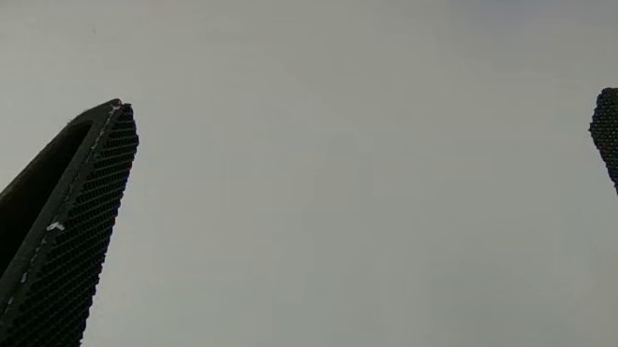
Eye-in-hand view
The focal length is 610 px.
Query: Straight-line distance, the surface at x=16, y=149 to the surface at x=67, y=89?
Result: 0.06 meters.
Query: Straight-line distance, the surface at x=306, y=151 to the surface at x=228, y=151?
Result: 0.04 meters.
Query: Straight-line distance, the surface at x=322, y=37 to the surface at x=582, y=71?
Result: 0.17 meters.
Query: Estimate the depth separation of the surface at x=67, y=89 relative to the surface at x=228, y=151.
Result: 0.05 meters.
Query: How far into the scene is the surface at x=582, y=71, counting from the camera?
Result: 0.39 meters.
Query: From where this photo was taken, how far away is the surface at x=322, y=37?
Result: 0.43 meters.
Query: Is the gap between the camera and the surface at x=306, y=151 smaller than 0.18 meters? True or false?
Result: False.
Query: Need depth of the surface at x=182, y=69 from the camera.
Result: 0.40 meters.
